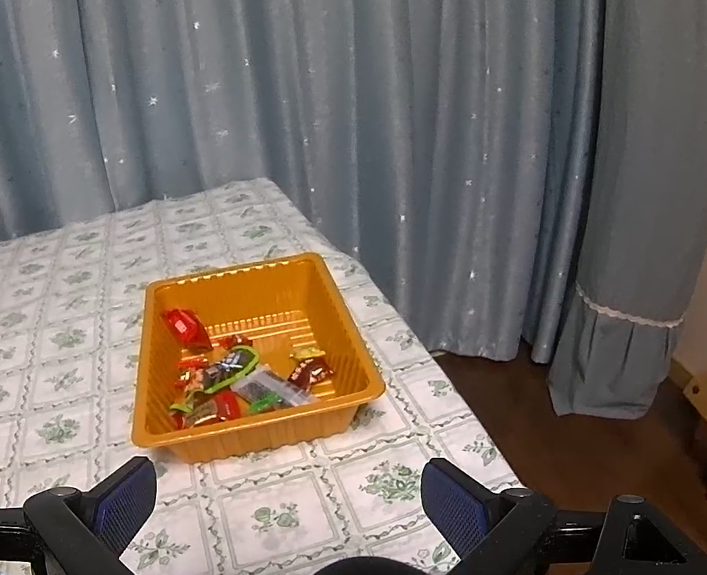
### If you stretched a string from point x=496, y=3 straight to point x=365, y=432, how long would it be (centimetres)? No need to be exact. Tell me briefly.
The distance separating point x=496, y=3 and point x=365, y=432 is roughly 116 centimeters.

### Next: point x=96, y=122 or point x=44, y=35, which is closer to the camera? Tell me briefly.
In the depth comparison of point x=96, y=122 and point x=44, y=35, the closer one is point x=44, y=35.

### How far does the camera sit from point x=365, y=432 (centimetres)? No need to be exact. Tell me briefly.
In camera coordinates, point x=365, y=432 has a depth of 46 centimeters.

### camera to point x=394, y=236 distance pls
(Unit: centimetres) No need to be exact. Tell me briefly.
Looking through the camera, point x=394, y=236 is about 126 centimeters away.

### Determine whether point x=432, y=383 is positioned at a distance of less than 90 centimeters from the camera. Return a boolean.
true

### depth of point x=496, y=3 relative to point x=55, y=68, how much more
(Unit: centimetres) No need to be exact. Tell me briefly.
Point x=496, y=3 sits deeper in the scene than point x=55, y=68, by 35 centimeters.

